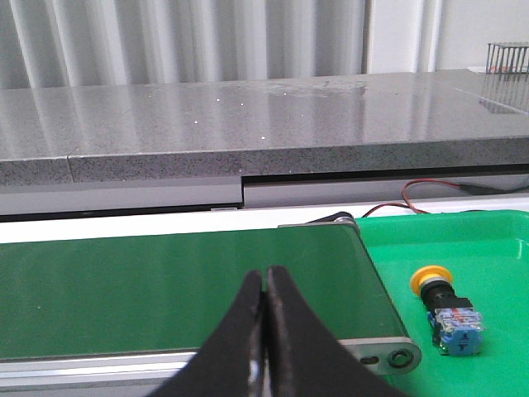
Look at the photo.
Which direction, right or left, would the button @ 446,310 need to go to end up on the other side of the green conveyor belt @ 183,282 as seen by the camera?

left

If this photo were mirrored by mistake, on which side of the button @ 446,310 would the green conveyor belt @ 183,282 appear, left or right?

right

